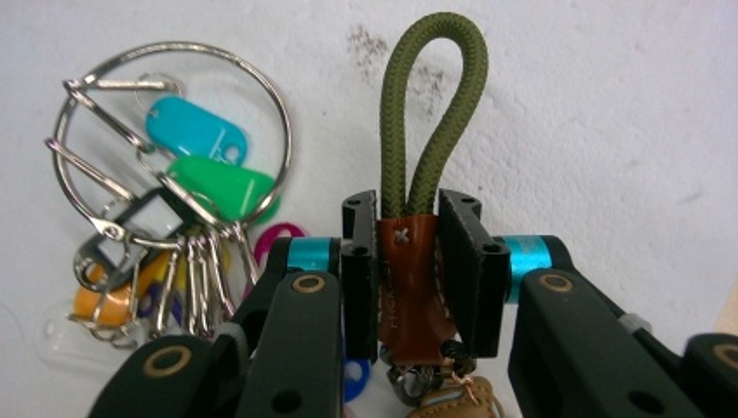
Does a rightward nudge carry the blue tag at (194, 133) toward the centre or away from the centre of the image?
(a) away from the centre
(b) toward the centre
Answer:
b
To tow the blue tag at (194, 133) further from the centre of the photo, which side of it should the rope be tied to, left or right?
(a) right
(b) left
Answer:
b
